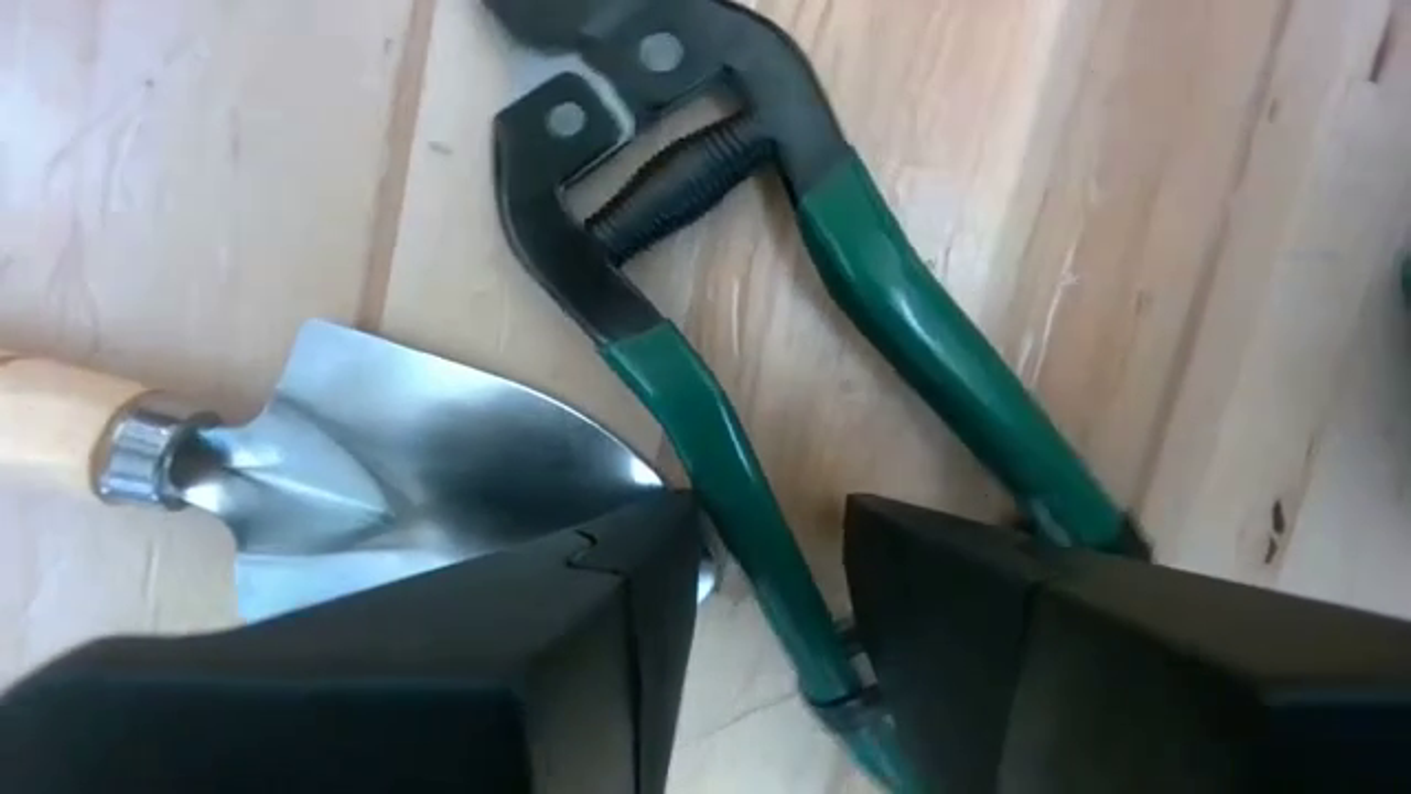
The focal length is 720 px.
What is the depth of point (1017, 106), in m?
0.101
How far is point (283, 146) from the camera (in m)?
0.096
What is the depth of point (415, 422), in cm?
10.0
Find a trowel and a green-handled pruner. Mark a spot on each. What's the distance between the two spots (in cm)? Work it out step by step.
Trowel: pixel (408, 464), depth ~ 10.1 cm
Green-handled pruner: pixel (640, 54), depth ~ 9.4 cm
Gap across the image ~ 6.4 cm
Depth gap = 10.1 - 9.4 = 0.7 cm
Straight-line distance = sqrt(gap across the image**2 + depth gap**2) = sqrt(6.4**2 + 0.7**2) = 6.4 cm
